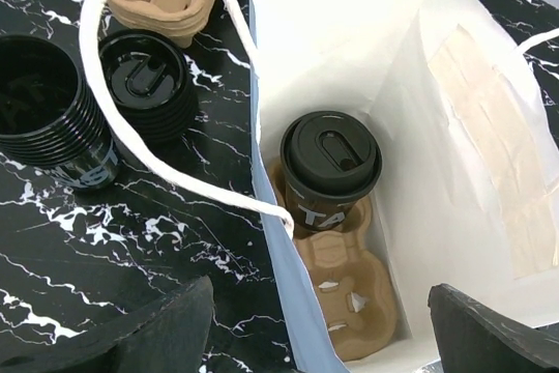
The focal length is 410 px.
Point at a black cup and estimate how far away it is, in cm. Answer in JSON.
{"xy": [330, 152], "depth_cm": 33.7}
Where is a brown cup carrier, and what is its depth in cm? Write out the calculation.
Pixel: (183, 12)
Endpoints: (115, 17), (208, 17)
Span in pixels = 208 − 115 = 93 px
Actual span ≈ 9.7 cm
Distance from the camera = focal length × actual span / span in pixels = 410 × 9.7 / 93 = 42.8 cm
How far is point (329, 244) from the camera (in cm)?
40.5
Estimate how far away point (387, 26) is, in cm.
27.9
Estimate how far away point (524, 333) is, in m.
0.097
